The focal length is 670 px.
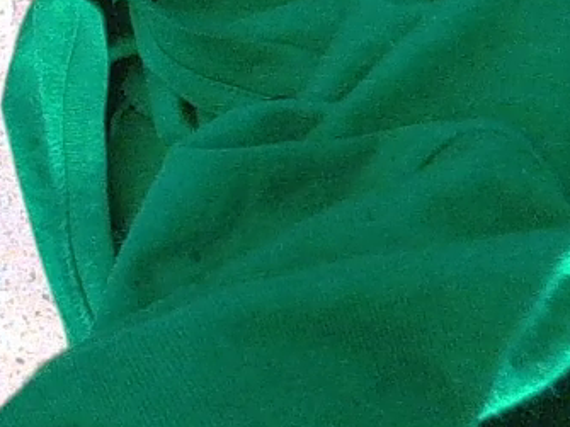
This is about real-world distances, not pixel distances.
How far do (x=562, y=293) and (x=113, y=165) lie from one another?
172 millimetres

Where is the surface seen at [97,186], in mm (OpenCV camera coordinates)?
(-67, -10, 234)

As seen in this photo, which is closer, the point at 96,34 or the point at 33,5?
the point at 96,34

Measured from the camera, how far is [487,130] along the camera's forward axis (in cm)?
13.4

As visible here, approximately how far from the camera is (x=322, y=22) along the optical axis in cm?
18.3

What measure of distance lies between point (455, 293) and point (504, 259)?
1.1 cm

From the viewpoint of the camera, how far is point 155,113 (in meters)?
0.22

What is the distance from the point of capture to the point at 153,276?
0.12 metres

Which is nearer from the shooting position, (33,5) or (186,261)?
(186,261)

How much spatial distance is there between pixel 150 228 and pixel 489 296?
0.06 meters

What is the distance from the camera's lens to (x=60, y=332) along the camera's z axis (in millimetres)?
244

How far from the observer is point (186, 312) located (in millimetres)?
90

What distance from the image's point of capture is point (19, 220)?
26.0 cm

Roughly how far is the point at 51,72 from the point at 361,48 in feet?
0.40

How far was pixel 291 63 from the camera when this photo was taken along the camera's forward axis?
0.602ft

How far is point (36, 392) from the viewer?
83 millimetres

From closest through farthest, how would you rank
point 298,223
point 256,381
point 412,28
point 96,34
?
point 256,381, point 298,223, point 412,28, point 96,34

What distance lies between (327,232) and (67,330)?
0.501 ft

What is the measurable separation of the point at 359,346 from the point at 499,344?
2.0 centimetres

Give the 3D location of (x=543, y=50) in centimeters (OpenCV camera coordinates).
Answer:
(5.4, -3.4, 14.8)

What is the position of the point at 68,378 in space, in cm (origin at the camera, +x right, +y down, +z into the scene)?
(-2.8, 2.1, 8.3)

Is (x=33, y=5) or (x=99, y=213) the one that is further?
(x=33, y=5)

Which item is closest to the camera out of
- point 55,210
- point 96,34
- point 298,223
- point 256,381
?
point 256,381
